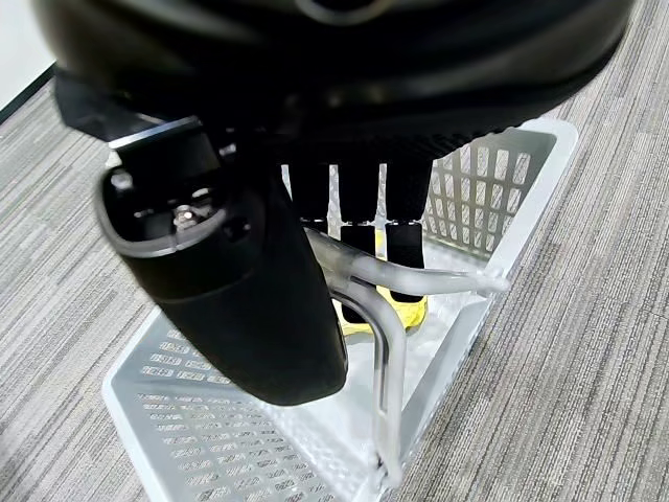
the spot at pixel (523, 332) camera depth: 536 millimetres
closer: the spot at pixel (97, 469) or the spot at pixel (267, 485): the spot at pixel (267, 485)
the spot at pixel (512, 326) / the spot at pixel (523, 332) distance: 17 millimetres
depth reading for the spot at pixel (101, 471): 649 millimetres
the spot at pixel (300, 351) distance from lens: 69 millimetres
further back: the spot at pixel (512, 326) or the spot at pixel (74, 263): the spot at pixel (74, 263)
